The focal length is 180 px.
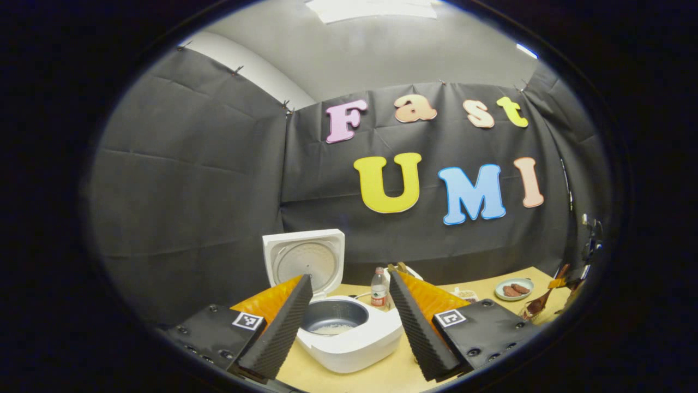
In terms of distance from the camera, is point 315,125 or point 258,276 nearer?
point 258,276

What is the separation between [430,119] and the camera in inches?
33.17

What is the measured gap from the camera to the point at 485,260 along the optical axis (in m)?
0.65

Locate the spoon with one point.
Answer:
(545,297)

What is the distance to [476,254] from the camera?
2.235ft

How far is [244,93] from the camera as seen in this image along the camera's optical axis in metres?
0.79

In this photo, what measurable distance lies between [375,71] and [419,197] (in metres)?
2.44

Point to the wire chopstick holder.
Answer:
[528, 313]

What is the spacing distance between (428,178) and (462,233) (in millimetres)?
369

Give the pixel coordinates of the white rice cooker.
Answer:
(349,341)

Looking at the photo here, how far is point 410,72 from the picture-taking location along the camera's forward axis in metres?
1.75

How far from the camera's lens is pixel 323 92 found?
2627 mm

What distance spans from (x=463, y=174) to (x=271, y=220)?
45.66 inches

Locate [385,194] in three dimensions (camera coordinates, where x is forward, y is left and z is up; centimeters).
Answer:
(89.6, -18.8, 2.9)

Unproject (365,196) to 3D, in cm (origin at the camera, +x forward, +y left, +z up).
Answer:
(92.3, -8.4, 2.0)

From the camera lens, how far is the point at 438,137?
0.82 m

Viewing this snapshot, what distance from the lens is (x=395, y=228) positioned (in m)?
0.86

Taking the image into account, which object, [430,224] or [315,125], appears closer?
[430,224]

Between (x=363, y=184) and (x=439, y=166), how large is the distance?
1.394ft

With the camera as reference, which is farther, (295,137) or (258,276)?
(295,137)
